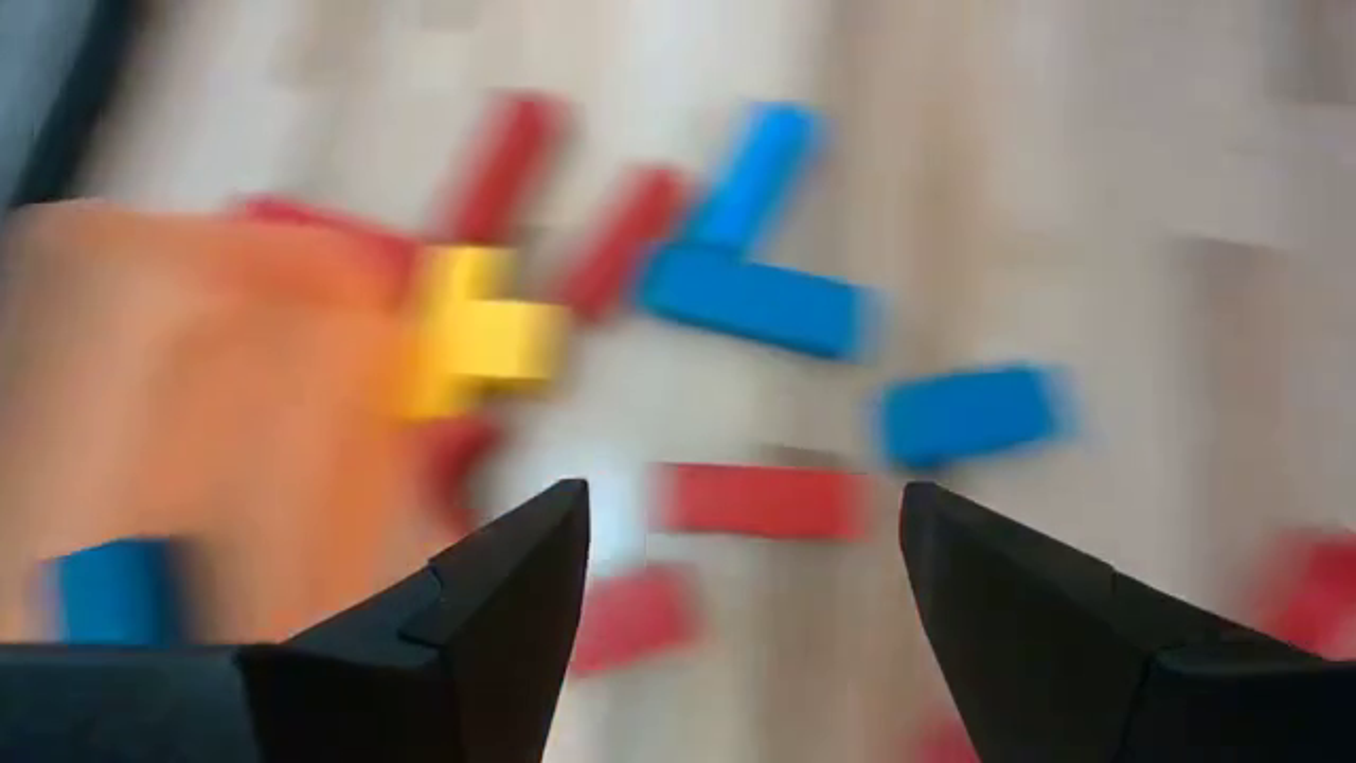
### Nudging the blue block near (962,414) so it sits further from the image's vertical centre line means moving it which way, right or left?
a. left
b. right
b

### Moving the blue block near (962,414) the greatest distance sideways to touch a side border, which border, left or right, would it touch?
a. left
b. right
a

